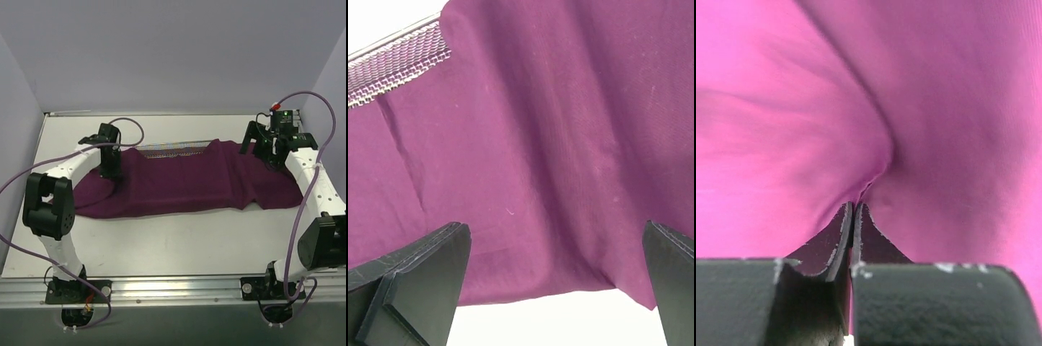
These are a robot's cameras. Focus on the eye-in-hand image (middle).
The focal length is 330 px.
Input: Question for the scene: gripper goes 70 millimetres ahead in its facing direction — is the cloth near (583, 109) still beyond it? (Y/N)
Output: Y
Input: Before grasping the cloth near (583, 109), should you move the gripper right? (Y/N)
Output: Y
